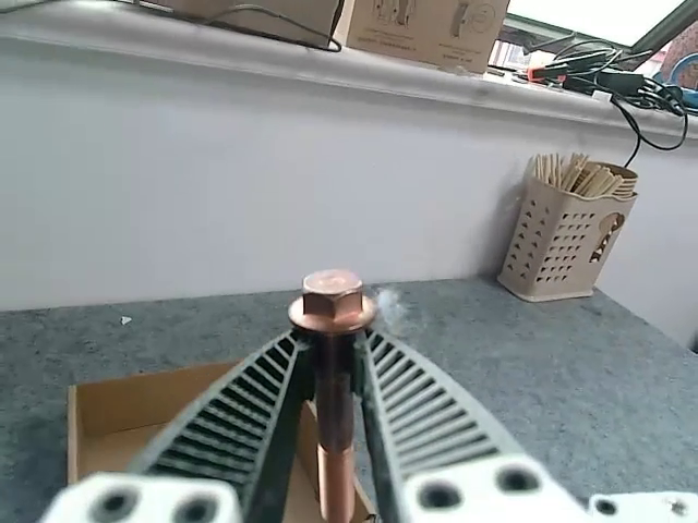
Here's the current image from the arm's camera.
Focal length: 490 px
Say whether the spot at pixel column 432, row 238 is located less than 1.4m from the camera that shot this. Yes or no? yes
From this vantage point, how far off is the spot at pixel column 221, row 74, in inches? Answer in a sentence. Looking through the camera, the spot at pixel column 221, row 74 is about 17.3in away.
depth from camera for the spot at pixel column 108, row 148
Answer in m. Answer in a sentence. The camera is separated from the spot at pixel column 108, row 148 by 0.429m.
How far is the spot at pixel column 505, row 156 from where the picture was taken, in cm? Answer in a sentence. The range from the camera to the spot at pixel column 505, row 156 is 62.9cm.
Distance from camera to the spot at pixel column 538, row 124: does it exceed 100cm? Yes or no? no
